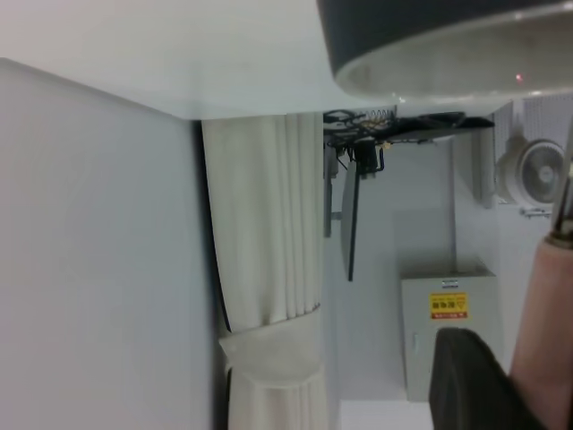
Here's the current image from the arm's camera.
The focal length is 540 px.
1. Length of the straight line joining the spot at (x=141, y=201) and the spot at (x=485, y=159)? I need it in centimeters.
Approx. 203.8 cm
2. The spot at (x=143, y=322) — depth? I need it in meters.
Approx. 0.589 m
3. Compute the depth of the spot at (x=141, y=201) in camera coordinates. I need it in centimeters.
Approx. 58.7 cm
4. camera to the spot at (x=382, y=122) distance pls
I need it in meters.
Approx. 1.376 m
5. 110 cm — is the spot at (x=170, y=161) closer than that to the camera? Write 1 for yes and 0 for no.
1
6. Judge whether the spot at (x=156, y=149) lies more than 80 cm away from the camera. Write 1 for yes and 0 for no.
0
